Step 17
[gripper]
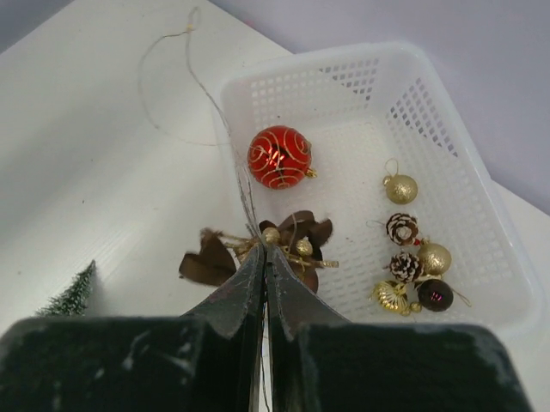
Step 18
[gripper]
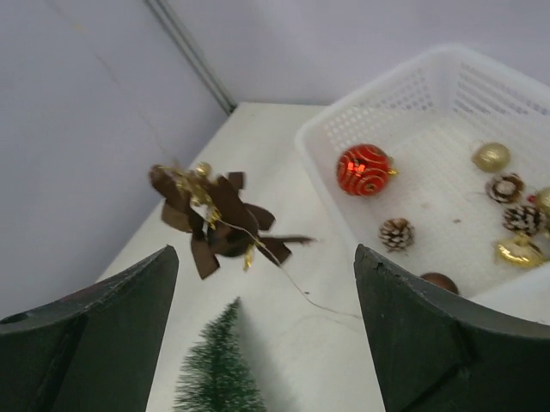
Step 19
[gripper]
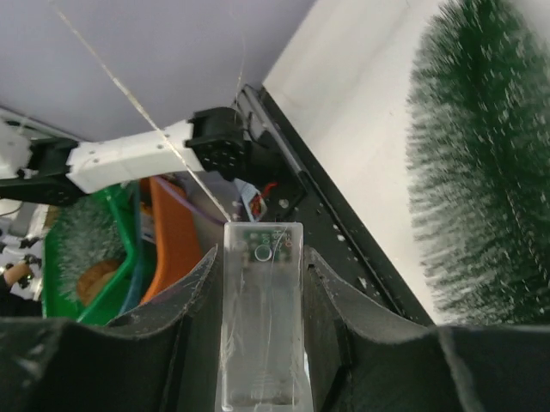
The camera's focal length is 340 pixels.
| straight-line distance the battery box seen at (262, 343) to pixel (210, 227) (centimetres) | 54 |
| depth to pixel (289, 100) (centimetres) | 60 |
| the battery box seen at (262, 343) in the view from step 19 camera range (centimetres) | 14 |
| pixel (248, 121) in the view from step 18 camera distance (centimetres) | 81 |
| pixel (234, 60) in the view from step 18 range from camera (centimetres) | 76 |
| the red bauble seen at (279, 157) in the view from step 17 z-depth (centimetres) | 39 |
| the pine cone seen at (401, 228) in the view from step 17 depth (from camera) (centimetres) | 39 |
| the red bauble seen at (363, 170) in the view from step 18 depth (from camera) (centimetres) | 45 |
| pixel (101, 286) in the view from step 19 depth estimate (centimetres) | 58 |
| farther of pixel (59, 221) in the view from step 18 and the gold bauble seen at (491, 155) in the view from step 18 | pixel (59, 221) in the view from step 18 |
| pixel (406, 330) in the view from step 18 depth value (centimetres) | 9 |
